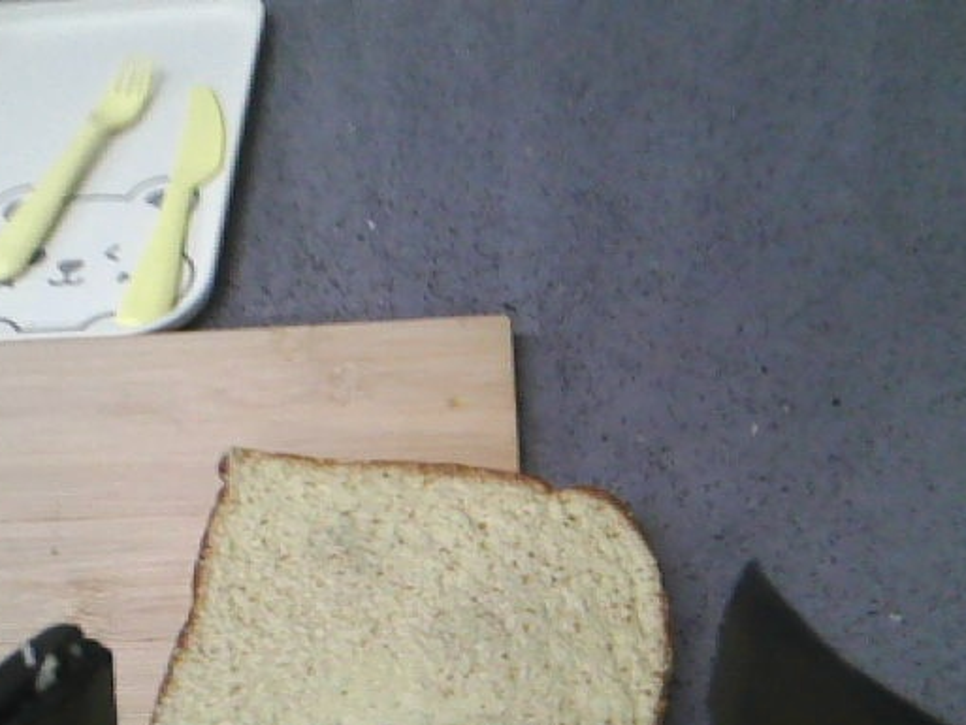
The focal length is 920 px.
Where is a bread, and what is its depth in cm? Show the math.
Position in the image: (407, 650)
Edge pixels: (179, 635), (667, 673)
Size in the image = sqrt((667 - 179)^2 + (673 - 635)^2) = 489 px
Real size: about 14.2 cm
Distance from the camera = focal length * real size / size in the image = 920 * 14.2 / 489 = 26.7 cm
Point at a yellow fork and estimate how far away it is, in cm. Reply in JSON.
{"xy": [64, 170], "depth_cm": 43.8}
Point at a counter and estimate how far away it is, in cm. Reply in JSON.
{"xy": [695, 247], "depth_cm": 38.6}
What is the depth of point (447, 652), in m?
0.268
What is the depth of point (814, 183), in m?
0.399
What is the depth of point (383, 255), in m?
0.402
